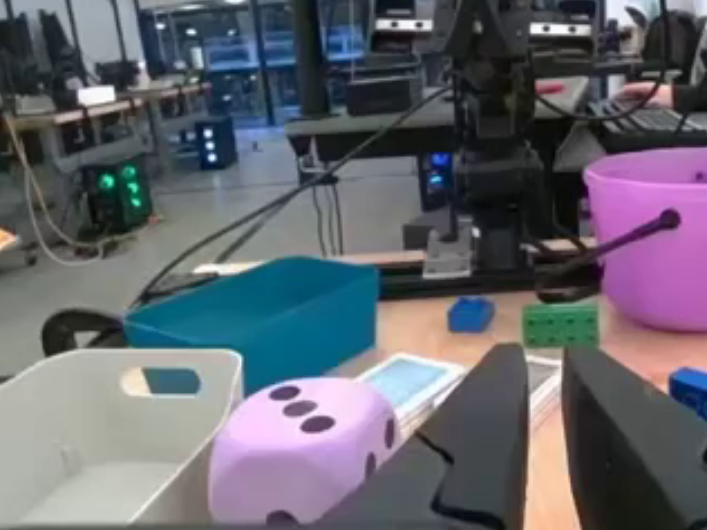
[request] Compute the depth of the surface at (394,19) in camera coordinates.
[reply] It's about 23.3 in away.
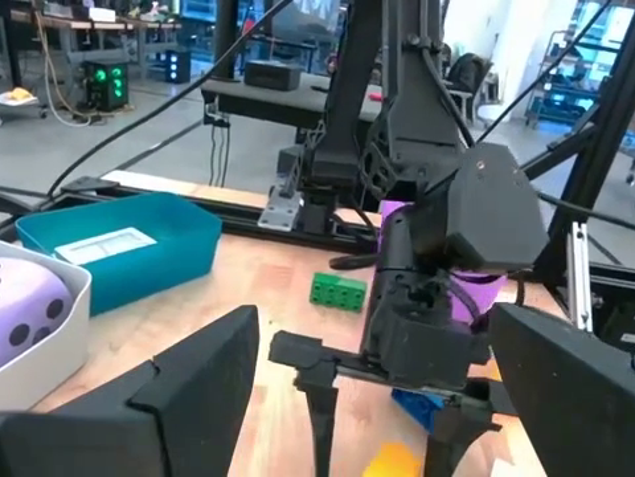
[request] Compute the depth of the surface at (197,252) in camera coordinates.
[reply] It's about 19.9 in away.
